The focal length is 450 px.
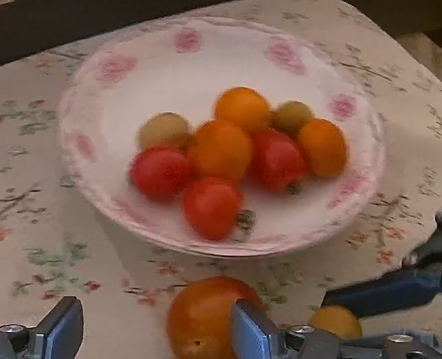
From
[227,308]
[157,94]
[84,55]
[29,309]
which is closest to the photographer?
[227,308]

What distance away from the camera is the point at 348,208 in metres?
0.216

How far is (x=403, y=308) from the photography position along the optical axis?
18.2 centimetres

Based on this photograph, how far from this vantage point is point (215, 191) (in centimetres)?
20.9

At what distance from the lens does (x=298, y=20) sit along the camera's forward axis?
36.9 centimetres

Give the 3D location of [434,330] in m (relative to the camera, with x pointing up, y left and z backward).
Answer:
(-0.079, -0.119, -0.215)

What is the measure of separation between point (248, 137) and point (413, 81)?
0.186 metres

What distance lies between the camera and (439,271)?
169mm

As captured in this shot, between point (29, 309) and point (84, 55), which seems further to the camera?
point (84, 55)

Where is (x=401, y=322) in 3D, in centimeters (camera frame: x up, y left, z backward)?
(-7.3, -9.8, -21.7)

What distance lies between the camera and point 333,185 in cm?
24.6

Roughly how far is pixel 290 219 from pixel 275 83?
0.109 metres

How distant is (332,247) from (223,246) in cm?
7.3

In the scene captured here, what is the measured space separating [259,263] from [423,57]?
729 mm

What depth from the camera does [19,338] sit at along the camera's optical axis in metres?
0.097

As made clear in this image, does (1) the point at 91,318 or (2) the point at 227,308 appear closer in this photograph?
(2) the point at 227,308

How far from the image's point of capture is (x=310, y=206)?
0.784 ft

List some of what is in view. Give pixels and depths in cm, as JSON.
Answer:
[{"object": "large orange-red tomato", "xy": [200, 328], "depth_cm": 17.0}, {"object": "small yellow tomato", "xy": [338, 320], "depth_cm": 18.4}]
